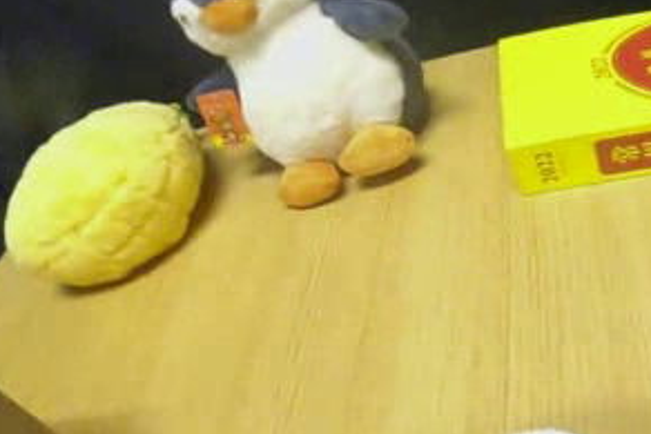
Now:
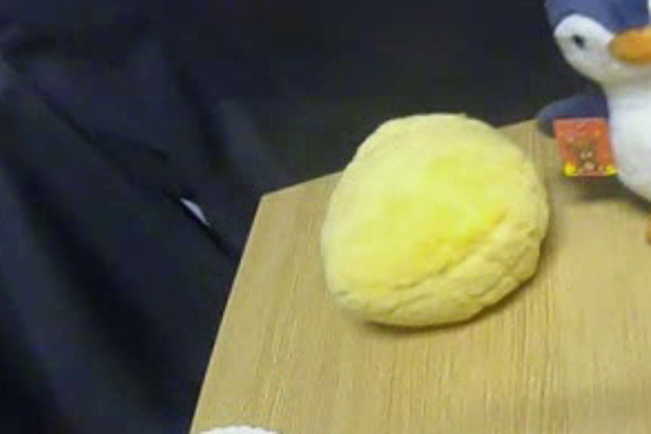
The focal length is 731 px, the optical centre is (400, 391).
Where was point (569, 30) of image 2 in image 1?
[176, 9]
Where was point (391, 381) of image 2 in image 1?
[55, 336]
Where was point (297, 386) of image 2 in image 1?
[1, 342]
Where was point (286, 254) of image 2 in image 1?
hidden
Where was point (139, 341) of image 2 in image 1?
out of view
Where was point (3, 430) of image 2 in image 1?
out of view
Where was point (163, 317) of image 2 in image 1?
out of view
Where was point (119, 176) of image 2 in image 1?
out of view
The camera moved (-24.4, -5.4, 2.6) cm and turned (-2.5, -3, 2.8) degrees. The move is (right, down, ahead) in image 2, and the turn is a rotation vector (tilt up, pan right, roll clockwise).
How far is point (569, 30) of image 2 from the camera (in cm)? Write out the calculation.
Match in image 1: (176, 9)
Lens distortion: too large to triangulate
Estimated depth ≈ 38.5 cm
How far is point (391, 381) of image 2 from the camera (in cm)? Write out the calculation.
Match in image 1: (55, 336)
Lens distortion: too large to triangulate
Estimated depth ≈ 52.0 cm
